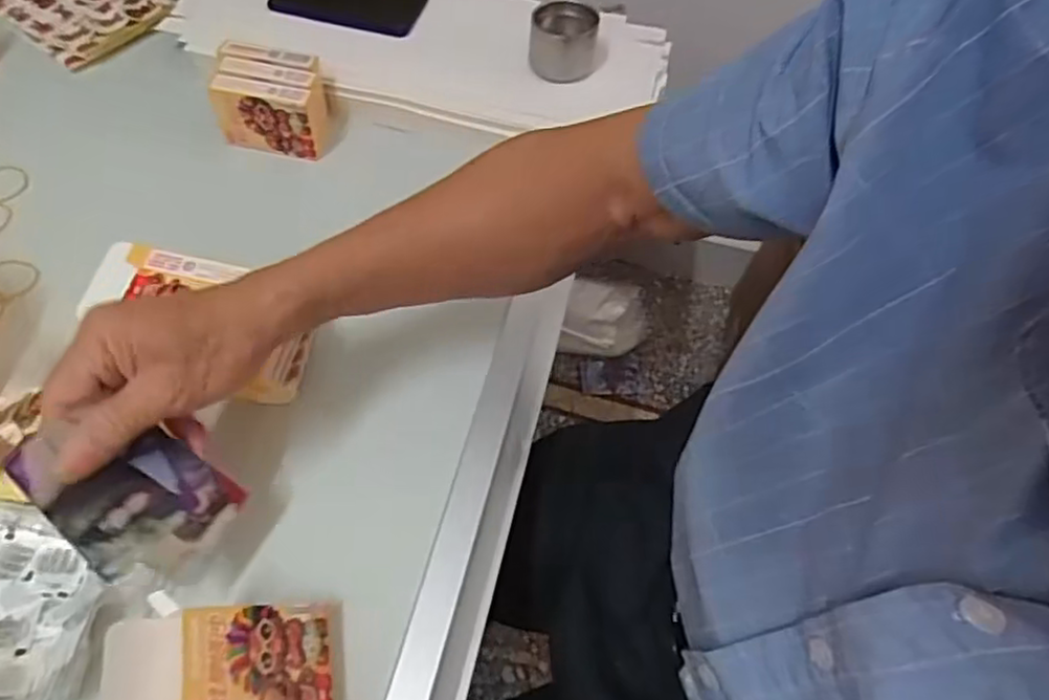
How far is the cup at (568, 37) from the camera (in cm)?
67.7
